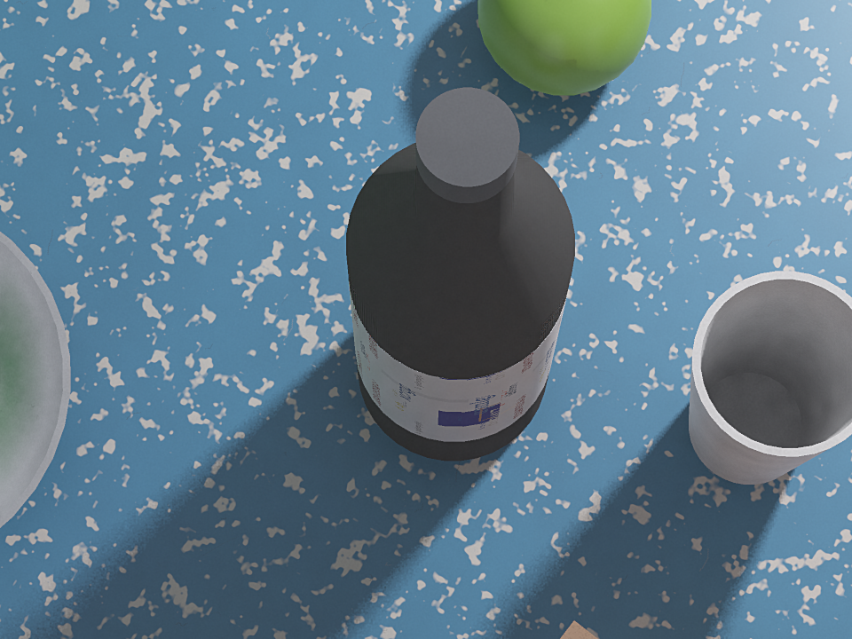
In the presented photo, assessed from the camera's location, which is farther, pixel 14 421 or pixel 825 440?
pixel 14 421

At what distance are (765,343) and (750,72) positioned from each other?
0.130 m

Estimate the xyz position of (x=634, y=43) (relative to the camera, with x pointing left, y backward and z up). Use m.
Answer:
(-0.082, -1.033, 0.109)

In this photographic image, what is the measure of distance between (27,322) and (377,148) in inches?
6.24

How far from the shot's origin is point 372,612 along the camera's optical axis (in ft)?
3.356

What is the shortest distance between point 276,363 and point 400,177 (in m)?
0.226

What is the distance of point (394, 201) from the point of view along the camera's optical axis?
0.831 m

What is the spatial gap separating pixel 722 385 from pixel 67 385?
0.258m

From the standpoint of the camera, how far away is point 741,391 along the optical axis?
1.040 metres

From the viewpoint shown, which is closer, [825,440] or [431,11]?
[825,440]

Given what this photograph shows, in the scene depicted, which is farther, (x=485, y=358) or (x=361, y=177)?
(x=361, y=177)

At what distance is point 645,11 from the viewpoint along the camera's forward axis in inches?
40.72

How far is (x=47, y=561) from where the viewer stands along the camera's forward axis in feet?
3.370

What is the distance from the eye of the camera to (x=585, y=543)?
1.030 metres

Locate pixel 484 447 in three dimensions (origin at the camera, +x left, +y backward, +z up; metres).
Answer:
(-0.023, -1.021, -0.050)

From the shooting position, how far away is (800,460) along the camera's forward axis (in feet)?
3.095

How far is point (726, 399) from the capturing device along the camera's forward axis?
1.040 meters
